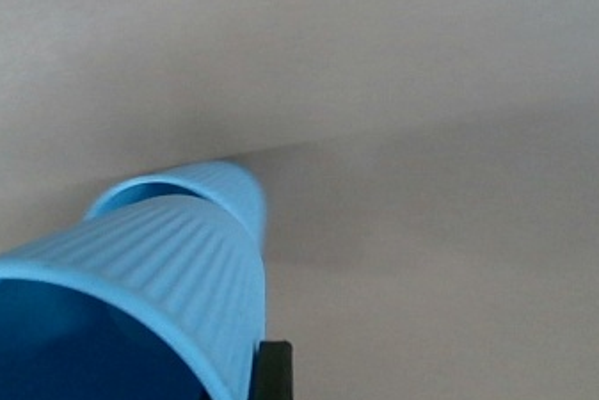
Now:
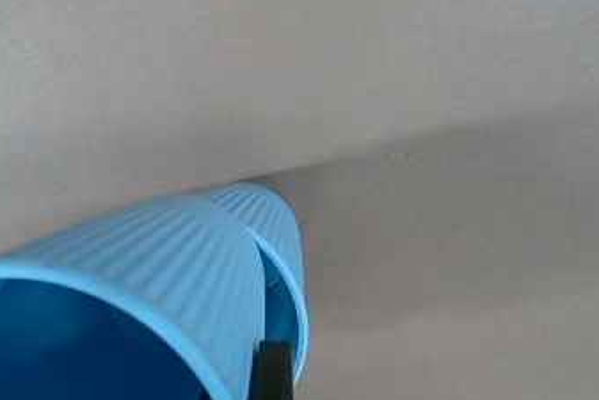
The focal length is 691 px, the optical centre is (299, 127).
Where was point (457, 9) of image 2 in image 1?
[393, 21]
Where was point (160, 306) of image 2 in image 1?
moved
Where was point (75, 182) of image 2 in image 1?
[82, 156]
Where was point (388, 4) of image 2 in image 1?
[337, 16]
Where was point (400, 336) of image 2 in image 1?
[346, 288]
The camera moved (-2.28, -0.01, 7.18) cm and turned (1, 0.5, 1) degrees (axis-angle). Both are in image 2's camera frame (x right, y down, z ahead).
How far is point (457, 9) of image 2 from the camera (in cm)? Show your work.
In image 1: (393, 21)
Lens distortion: small
Corrected for the turn = (393, 21) rotated by (-1, -0.5, -1) degrees = (385, 32)
Disparity in x = 385 − 457 = -72 px
Pixels from centre = 385 − 299 = 86 px
Depth = (focal length × move right − pixels from centre × move ahead) ÷ disparity = (691 × (-2.28) − 86 × 7.18) ÷ (-72) = (-1575.48 − 617.48) ÷ (-72) = -2192.96 ÷ (-72) = 30.5 cm
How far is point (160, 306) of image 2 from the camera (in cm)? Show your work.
In image 1: it moved, so can't triangulate
Estimated depth ≈ 12.1 cm
